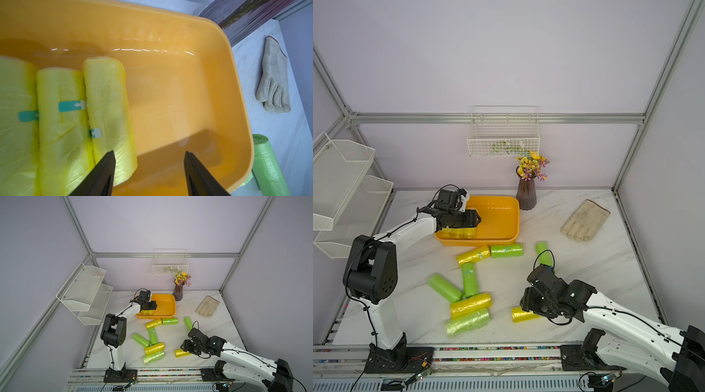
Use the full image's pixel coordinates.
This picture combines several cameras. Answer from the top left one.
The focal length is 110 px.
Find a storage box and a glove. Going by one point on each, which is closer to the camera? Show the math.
Storage box: pixel (178, 42), depth ≈ 21.3 cm
Glove: pixel (274, 81), depth ≈ 33.2 cm
Comparison: 21.3 < 33.2
Answer: storage box
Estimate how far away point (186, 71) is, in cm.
23.6
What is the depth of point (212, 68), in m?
0.232
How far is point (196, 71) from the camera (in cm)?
24.6
